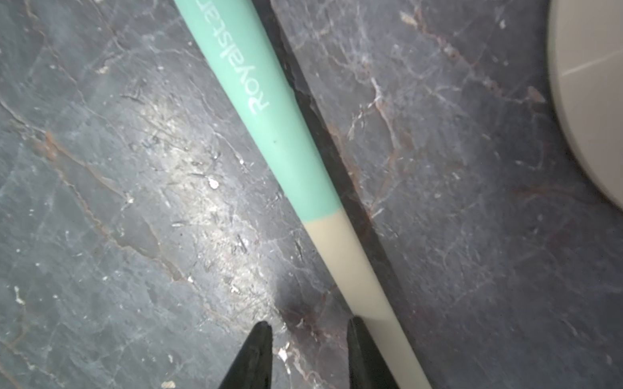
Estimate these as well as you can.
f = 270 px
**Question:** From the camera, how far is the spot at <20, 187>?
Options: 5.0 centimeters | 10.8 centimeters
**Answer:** 10.8 centimeters

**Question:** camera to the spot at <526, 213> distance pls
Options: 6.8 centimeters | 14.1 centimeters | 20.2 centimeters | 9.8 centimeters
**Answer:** 9.8 centimeters

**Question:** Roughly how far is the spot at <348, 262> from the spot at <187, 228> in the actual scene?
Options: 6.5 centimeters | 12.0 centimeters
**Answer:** 6.5 centimeters

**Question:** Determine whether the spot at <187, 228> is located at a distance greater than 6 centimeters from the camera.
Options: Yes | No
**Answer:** Yes

